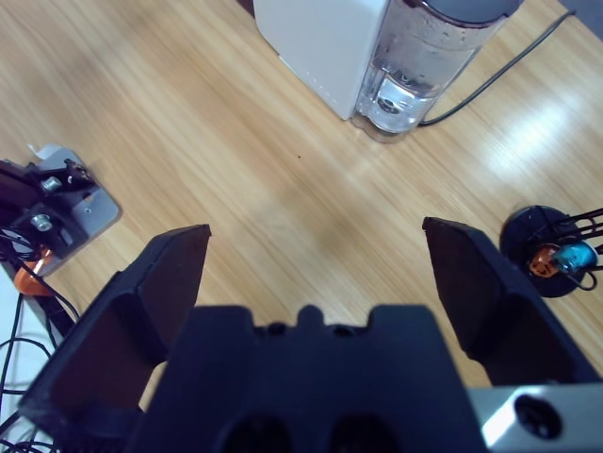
1. I'd like the distance from the camera to point 422,180. Measure in centimetres. Digits only.
34.6
2. Report the point-to-point distance between point 57,227 and point 35,144. Measure in centimetres. Digits only.
12.3
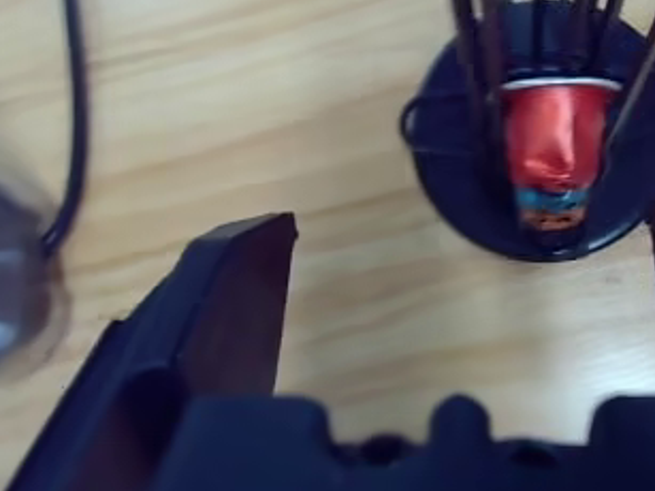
3. I'd like the distance from the camera to point 532,308. Measure in centimetres. Digits only.
24.8
4. Report the point-to-point distance between point 532,308 and point 515,231. Measure in centimetres. Digits only.
3.2
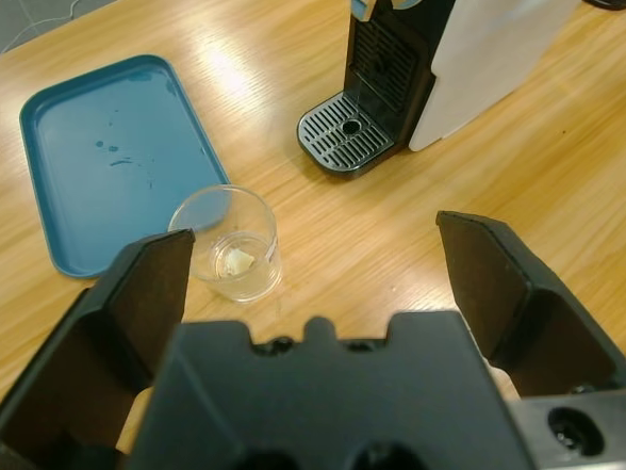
5. I'd like the distance from the camera to point 352,235. Measure in centimetres. Digits only.
30.5
6. Report the point-to-point distance between point 108,389 and point 277,117. Measure in centimetres. Digits only.
33.0
